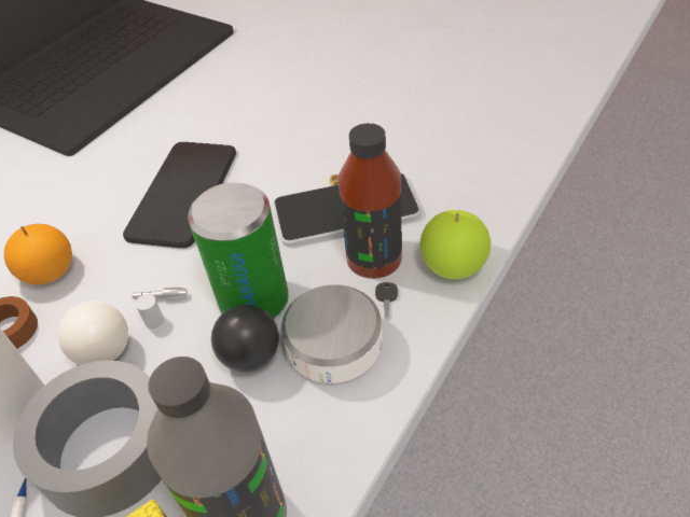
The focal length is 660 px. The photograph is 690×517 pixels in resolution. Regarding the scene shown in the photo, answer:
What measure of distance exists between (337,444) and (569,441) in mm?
980

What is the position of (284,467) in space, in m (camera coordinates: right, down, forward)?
(-0.047, 0.161, 0.512)

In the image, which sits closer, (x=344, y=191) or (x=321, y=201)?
(x=344, y=191)

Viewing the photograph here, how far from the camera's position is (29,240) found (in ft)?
2.039

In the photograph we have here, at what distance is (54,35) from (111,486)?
0.718 m

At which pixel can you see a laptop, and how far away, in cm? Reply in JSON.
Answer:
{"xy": [55, 59], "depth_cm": 91.5}

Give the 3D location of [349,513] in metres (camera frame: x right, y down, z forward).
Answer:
(0.004, 0.186, 0.485)

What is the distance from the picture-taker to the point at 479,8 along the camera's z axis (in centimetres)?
95.7

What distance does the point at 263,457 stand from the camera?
410 mm

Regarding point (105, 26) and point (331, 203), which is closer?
point (331, 203)

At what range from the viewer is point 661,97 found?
2.092m

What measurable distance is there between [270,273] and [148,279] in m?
0.156

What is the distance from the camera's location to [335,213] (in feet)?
2.239

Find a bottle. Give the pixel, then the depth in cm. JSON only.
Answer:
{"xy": [209, 446], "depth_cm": 36.5}

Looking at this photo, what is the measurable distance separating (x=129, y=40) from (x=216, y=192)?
50.5 cm

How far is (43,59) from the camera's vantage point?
3.008 ft

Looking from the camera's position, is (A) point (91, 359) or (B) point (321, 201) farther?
(B) point (321, 201)

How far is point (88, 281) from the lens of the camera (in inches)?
25.80

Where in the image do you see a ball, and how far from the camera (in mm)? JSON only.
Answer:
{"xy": [245, 338], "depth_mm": 534}

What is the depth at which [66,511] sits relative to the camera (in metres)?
0.495
